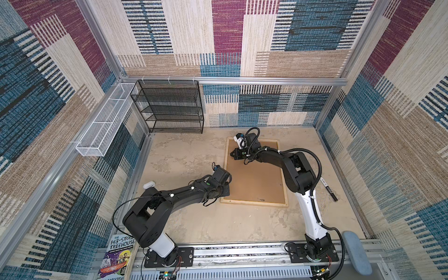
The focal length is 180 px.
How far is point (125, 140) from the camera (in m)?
1.000
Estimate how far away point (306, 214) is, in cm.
65.6
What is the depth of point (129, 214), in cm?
46.9
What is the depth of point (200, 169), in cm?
103.7
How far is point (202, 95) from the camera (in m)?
1.077
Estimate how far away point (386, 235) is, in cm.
74.9
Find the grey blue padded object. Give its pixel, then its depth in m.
(352, 243), 0.756 m
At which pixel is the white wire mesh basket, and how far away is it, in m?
(118, 105), 0.873 m
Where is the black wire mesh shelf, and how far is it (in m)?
(166, 106), 1.124 m
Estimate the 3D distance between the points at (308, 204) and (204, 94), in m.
0.803
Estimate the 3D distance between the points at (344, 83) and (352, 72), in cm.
6.0
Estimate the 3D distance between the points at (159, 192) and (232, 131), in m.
0.776
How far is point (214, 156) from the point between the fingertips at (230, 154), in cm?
10.5
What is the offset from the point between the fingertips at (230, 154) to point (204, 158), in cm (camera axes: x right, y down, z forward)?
-16.2, 2.6, 0.9
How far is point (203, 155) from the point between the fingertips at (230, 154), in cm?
16.7
